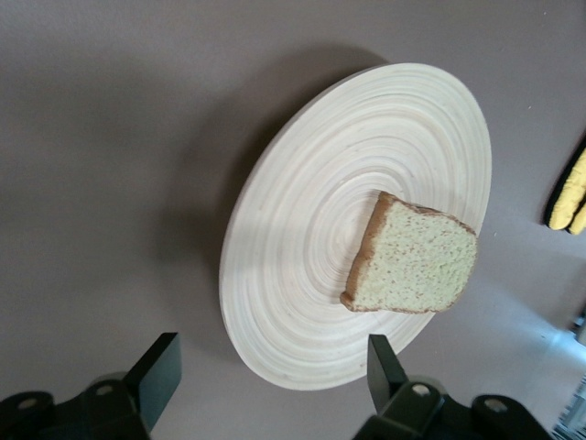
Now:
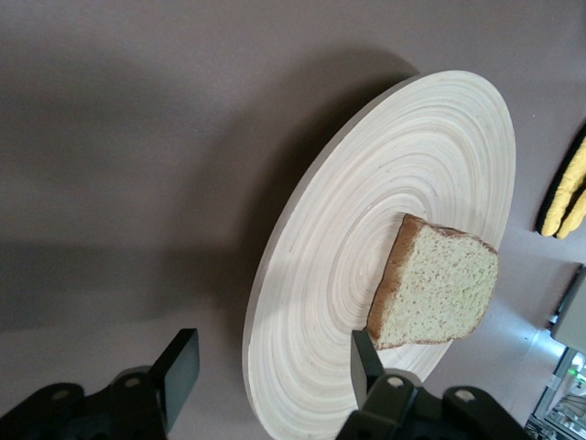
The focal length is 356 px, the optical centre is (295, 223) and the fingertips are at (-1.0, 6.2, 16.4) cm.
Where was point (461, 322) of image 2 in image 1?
[439, 295]
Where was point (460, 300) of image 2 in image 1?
[437, 274]
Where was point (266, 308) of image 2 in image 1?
[239, 257]
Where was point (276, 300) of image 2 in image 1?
[249, 252]
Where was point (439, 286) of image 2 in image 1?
[414, 259]
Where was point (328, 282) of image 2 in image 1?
[304, 245]
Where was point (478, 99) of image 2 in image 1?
[442, 89]
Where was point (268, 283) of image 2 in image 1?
[240, 234]
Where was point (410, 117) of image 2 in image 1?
[373, 103]
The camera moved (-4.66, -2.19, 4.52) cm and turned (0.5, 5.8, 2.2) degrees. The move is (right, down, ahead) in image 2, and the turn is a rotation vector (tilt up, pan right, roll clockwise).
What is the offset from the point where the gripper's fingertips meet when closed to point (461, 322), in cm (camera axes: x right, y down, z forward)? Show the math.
Match in image 1: (439, 295)
Lens distortion: small
Without the rotation = (439, 295) rotated by (-0.5, -5.8, -2.2) degrees = (401, 291)
Shift in x = 401 − 461 = -60 px
Pixels from centre = 401 − 295 = 106 px
Depth = (focal length × move right − pixels from centre × move ahead) / shift = (356 × (-4.66) − 106 × 4.52) / (-60) = (-1658.96 − 479.12) / (-60) = -2138.08 / (-60) = 35.6 cm
Right of the camera ≈ 16.8 cm
Down from the camera ≈ 9.9 cm
From the fingertips = (right, down, depth) − fingertips = (16.8, 9.9, 35.6) − (-1.0, 6.2, 16.4) = (17.8, 3.7, 19.2) cm
Would closing now pinch that exact spot? no
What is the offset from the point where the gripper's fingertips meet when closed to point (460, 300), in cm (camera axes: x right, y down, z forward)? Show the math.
Match in image 1: (437, 274)
Lens distortion: small
Without the rotation = (437, 274) rotated by (-0.5, -5.8, -2.2) degrees = (399, 271)
Shift in x = 399 − 460 = -61 px
Pixels from centre = 399 − 295 = 104 px
Depth = (focal length × move right − pixels from centre × move ahead) / shift = (356 × (-4.66) − 104 × 4.52) / (-61) = (-1658.96 − 470.08) / (-61) = -2129.04 / (-61) = 34.9 cm
Right of the camera = (x − centre x) × depth / focal length = (460 − 295) × 34.9 / 356 = 16.2 cm
Down from the camera = (y − centre y) × depth / focal length = (300 − 223) × 34.9 / 356 = 7.5 cm
From the fingertips = (right, down, depth) − fingertips = (16.2, 7.5, 34.9) − (-1.0, 6.2, 16.4) = (17.2, 1.3, 18.5) cm
Would closing now pinch that exact spot? no
